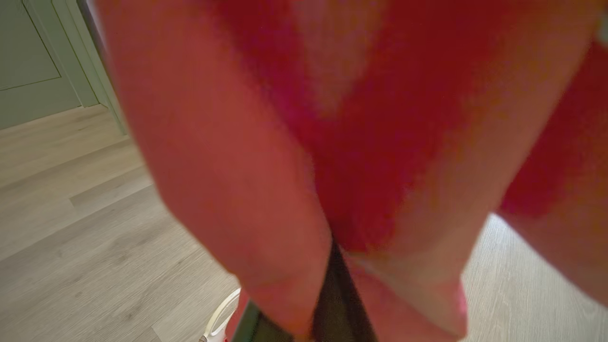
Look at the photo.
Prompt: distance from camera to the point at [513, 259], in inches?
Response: 25.9

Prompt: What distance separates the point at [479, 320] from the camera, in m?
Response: 0.525

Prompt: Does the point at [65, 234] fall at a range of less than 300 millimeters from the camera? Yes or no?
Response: No

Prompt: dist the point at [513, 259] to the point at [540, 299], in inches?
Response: 4.6

